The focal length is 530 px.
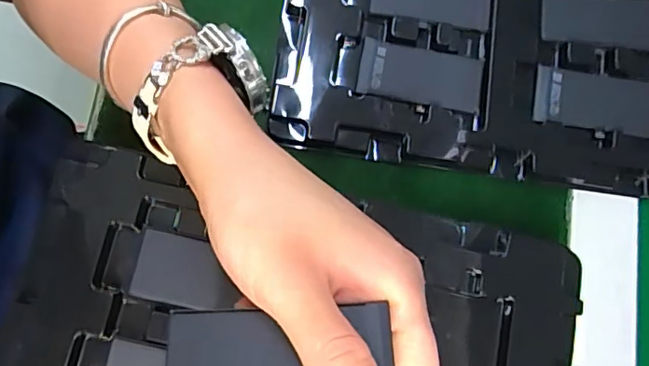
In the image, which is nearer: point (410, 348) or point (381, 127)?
point (410, 348)

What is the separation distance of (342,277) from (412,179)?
15.3 centimetres

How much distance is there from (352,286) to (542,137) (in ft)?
0.65

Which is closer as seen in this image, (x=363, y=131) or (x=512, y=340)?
(x=512, y=340)

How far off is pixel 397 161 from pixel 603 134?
0.411 ft

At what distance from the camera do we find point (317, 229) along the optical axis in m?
0.19

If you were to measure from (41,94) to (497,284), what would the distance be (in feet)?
1.11

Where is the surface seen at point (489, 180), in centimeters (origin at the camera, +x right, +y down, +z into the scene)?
(10.0, -0.1, 32.6)

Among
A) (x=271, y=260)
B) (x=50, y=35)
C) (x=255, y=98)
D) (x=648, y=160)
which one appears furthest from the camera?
(x=648, y=160)

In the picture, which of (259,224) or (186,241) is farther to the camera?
(186,241)

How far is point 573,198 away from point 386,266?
0.19 metres

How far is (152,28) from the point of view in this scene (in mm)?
251

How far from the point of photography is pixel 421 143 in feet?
1.03

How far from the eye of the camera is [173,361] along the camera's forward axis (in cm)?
18.2

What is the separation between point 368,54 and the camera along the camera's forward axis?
0.33 m

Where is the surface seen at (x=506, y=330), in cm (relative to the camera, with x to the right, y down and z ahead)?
(9.1, 7.4, 26.9)

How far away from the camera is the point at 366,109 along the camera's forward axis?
0.32 meters

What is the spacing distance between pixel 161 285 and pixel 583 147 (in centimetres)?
25.7

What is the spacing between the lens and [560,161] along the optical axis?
0.32m

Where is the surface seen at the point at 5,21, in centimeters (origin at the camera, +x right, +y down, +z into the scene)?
(-21.6, -10.9, 34.8)

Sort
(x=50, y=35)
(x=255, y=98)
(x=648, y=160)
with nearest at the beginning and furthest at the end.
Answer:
1. (x=255, y=98)
2. (x=50, y=35)
3. (x=648, y=160)

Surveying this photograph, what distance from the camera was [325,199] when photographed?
19.6 cm

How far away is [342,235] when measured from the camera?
0.19 meters
